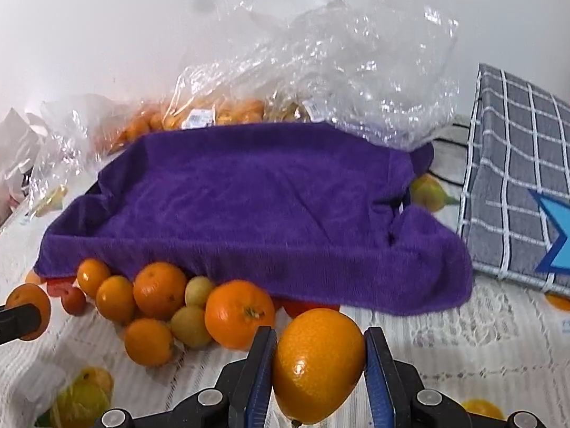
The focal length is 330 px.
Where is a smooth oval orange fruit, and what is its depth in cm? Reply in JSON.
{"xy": [238, 307], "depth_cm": 17.5}
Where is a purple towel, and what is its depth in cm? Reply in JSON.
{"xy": [293, 210], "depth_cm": 28.0}
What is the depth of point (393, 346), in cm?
19.1
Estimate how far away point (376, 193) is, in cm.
27.5
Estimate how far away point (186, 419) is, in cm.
6.4
